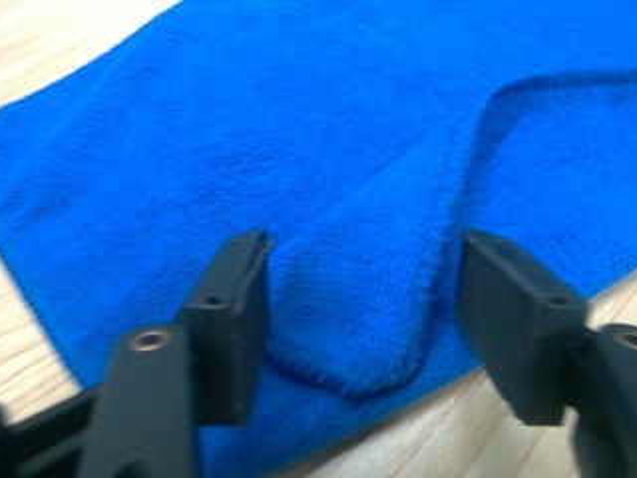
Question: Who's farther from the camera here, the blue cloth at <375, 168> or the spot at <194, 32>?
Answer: The spot at <194, 32> lies farther out.

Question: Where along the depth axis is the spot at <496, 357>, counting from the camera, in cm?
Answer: Close to 8.0 centimeters.

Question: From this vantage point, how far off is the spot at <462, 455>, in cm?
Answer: It's roughly 10.0 centimeters from the lens.

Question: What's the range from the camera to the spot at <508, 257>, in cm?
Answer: Approximately 8.2 centimeters.

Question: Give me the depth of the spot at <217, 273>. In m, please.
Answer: Around 0.081 meters.

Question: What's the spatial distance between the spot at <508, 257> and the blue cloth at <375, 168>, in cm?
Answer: Just about 6.6 centimeters.

